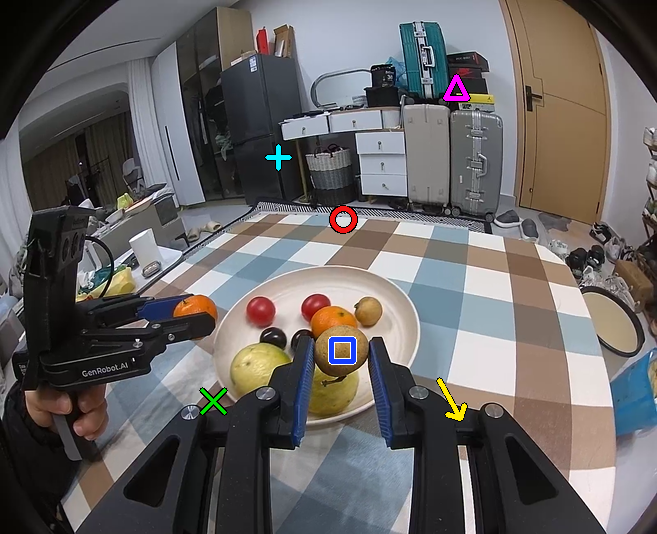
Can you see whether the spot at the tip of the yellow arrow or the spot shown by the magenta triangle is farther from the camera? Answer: The farther one is the spot shown by the magenta triangle.
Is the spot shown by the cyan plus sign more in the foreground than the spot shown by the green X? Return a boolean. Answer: false
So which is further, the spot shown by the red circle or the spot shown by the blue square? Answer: The spot shown by the red circle, it's more distant.
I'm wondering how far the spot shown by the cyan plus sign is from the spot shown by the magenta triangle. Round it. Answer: Approximately 1.60 meters.
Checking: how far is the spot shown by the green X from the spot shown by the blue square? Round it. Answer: I'd say 0.18 meters.
